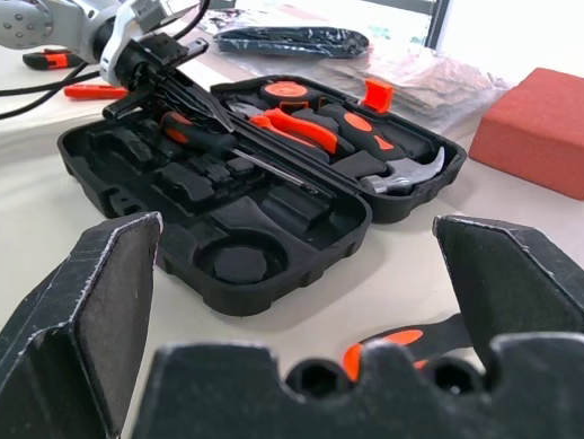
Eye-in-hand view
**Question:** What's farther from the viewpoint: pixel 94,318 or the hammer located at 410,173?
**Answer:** The hammer located at 410,173

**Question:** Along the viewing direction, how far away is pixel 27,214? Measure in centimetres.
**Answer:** 31 cm

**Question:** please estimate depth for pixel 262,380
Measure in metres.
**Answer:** 0.05 m

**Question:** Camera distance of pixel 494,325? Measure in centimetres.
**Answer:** 8 cm

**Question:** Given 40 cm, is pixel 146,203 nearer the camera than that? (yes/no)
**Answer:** Yes

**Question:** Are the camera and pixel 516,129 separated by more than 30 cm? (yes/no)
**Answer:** Yes

